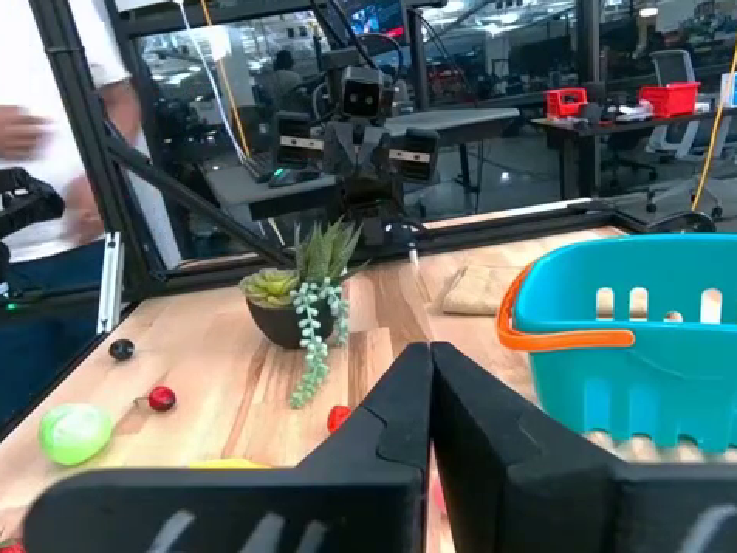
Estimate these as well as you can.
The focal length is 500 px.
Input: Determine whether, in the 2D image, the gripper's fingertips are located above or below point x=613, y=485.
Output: Above
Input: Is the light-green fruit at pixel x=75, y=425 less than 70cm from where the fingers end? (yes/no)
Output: Yes
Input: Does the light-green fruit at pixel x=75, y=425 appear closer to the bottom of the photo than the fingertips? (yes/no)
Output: Yes
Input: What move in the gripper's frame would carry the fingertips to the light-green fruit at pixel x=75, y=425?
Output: 25.4cm to the left, 18.9cm down, 22.6cm forward
